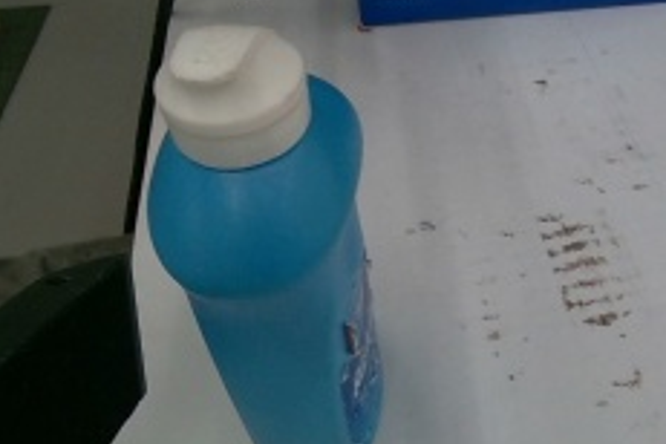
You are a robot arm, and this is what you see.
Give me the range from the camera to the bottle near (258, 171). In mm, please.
140

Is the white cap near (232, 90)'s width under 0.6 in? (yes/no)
No.

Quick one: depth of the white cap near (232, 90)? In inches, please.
4.9

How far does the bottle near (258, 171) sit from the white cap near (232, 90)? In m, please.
0.021

